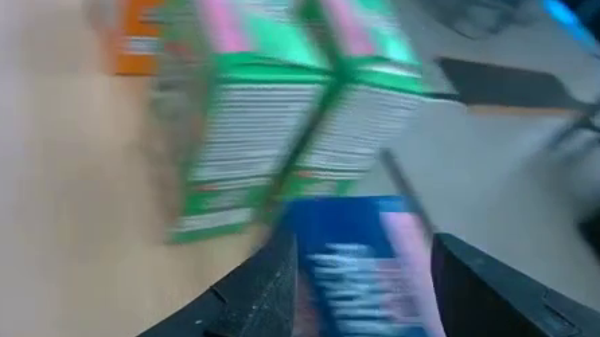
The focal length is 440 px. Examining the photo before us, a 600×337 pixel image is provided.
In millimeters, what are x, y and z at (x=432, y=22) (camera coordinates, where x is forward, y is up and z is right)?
(2966, 1004, 911)

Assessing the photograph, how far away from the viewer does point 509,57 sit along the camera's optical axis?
10.183ft

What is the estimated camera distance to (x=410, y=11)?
2923 mm

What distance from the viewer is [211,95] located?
0.157 metres

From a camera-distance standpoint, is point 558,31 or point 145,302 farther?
point 558,31

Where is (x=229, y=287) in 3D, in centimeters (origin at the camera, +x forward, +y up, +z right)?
(7.6, -2.1, -1.2)

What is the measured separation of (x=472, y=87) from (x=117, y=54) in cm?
261.8

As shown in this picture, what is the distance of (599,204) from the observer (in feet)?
7.676

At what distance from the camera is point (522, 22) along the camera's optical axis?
370.5 cm

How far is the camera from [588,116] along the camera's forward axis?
2372mm

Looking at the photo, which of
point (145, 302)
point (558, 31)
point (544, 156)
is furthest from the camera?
point (558, 31)

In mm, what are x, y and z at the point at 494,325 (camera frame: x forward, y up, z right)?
(71, -27, 33)

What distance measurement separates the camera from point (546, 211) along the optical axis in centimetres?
210.2

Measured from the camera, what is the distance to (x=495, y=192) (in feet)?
6.681

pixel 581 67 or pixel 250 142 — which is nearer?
pixel 250 142

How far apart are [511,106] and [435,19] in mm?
832

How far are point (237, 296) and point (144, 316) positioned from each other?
0.153m

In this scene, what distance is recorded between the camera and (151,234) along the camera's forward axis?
23.1 cm

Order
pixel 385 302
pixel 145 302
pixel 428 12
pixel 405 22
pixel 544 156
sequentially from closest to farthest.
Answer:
pixel 385 302 → pixel 145 302 → pixel 544 156 → pixel 405 22 → pixel 428 12

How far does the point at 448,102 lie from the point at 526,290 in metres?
2.478

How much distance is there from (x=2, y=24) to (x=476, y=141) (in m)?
2.257

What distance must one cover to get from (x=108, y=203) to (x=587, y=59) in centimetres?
459.6

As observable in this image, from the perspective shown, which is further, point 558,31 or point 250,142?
point 558,31
